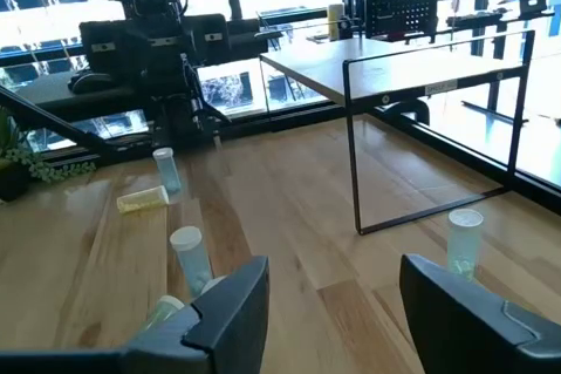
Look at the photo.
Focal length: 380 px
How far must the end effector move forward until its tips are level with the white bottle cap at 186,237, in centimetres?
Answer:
20.5 centimetres.
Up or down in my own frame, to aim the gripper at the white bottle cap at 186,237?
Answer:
Down.
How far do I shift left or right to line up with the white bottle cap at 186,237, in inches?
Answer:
4.5 inches left.
